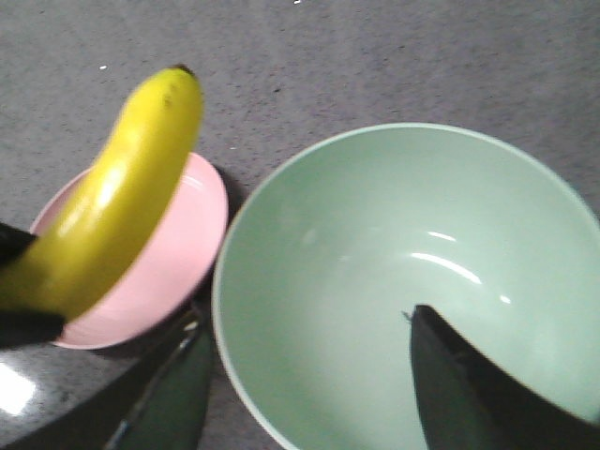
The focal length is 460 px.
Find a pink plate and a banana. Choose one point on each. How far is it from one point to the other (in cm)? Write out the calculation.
Pink plate: pixel (178, 255), depth ≈ 39.0 cm
Banana: pixel (109, 217), depth ≈ 17.7 cm
Gap across the image ≈ 4.6 cm
Depth gap = 39.0 − 17.7 = 21.3 cm
Straight-line distance = √(gap across the image² + depth gap²) = √(4.6² + 21.3²) = 21.8 cm
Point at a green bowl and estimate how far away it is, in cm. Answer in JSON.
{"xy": [388, 219], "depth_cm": 32.2}
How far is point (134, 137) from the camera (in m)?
0.18
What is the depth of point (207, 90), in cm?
52.4
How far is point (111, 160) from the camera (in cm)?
17.8
